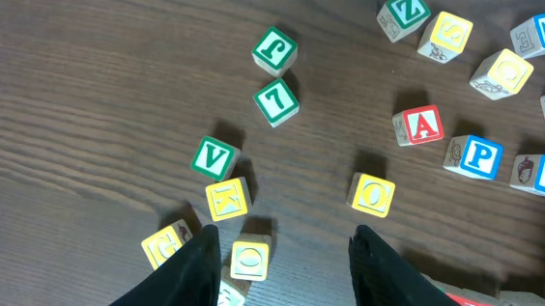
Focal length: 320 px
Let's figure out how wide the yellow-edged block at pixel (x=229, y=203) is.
1.3 inches
